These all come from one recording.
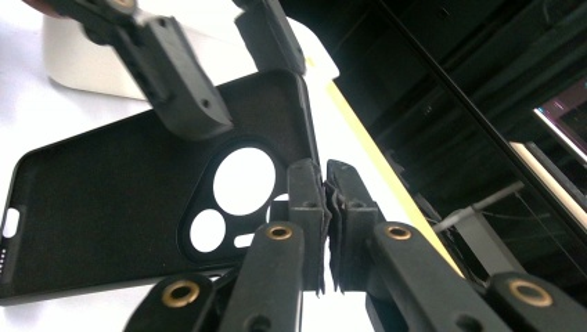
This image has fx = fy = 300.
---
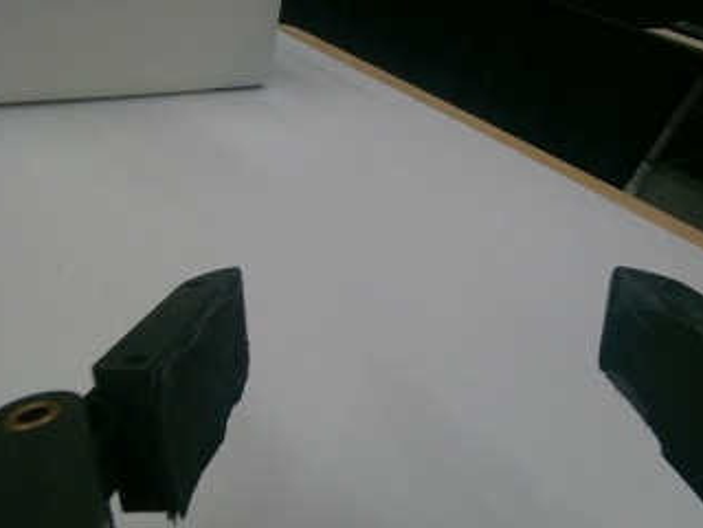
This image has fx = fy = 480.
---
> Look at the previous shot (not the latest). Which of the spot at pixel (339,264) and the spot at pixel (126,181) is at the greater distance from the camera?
the spot at pixel (126,181)
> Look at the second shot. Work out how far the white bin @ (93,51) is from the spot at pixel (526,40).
1470 mm
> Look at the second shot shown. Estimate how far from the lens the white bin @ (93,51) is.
326 mm
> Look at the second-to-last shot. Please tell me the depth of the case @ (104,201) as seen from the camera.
120 mm
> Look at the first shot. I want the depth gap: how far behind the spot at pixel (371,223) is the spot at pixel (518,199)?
1446 mm
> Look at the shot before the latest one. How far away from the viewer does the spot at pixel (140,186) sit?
115 mm
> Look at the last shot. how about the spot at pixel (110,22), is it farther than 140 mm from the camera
yes
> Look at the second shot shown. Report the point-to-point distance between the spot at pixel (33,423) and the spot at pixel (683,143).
1858 mm
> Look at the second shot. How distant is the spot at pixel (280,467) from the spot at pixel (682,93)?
1716 mm
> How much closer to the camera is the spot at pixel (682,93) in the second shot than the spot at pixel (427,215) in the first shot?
704 mm
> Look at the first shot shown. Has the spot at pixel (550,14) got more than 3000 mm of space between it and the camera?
no
